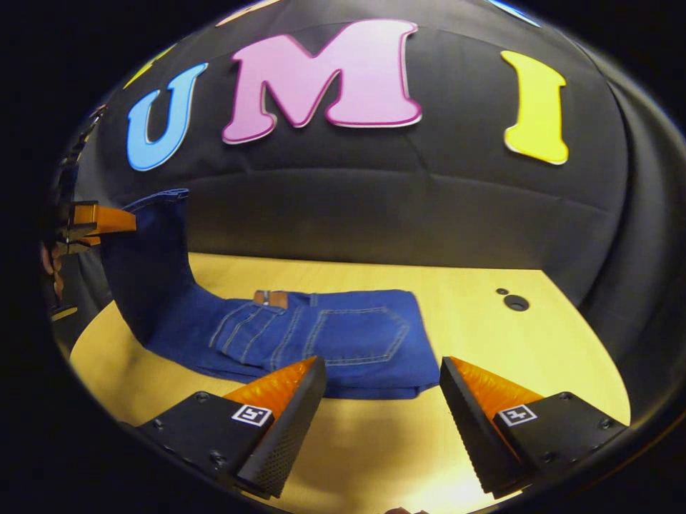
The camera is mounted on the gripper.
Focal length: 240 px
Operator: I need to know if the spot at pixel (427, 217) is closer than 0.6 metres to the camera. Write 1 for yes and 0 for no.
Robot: 1
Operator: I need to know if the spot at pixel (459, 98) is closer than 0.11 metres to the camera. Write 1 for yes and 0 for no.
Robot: 0
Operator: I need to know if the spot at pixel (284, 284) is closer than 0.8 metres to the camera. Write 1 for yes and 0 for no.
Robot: 1
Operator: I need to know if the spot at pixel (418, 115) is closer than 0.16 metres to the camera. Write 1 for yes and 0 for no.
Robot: 0
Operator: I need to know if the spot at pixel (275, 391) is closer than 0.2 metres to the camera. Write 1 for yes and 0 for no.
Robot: 1
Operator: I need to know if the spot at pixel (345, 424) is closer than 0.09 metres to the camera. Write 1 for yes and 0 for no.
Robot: 0
